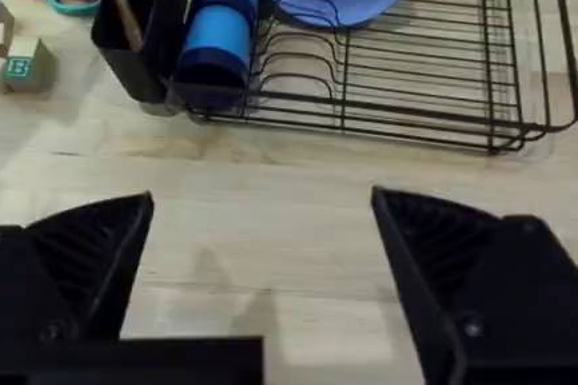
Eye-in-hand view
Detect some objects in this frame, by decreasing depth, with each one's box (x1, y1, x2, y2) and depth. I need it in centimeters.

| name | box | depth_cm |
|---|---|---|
| wooden alphabet block | [4, 36, 55, 92] | 55.8 |
| blue cup | [174, 5, 252, 110] | 50.8 |

